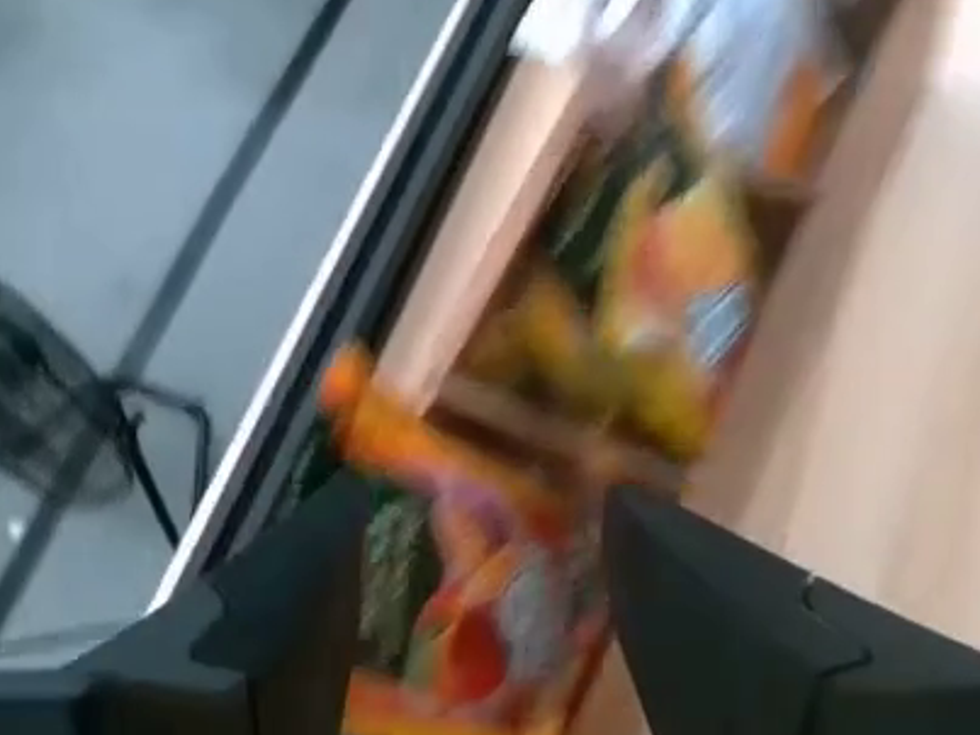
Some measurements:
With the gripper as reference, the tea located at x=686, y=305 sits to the right.
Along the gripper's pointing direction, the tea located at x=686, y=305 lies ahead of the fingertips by 2.7 in.
